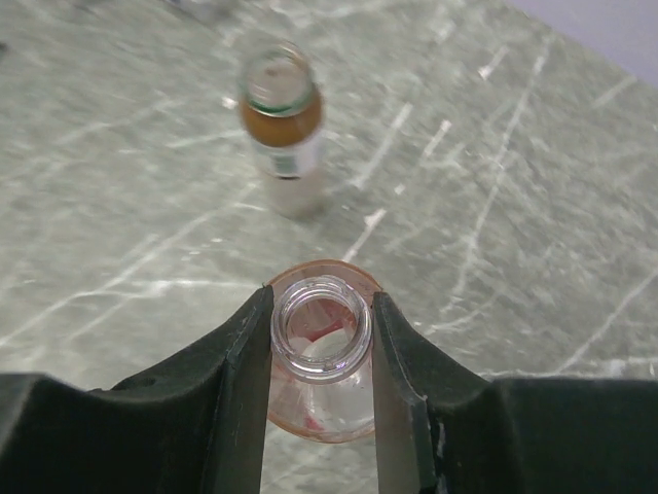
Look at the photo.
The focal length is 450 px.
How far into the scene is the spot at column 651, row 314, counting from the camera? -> 371 millimeters.
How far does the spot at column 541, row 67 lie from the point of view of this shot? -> 440 millimeters.
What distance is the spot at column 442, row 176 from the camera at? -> 406 millimeters.
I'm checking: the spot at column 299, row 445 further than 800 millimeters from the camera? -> No.
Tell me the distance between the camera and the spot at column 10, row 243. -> 385 millimeters.
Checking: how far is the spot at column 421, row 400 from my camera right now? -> 60 millimeters.
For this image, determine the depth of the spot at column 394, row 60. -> 441 millimeters.
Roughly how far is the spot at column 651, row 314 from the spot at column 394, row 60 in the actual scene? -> 330 millimeters.
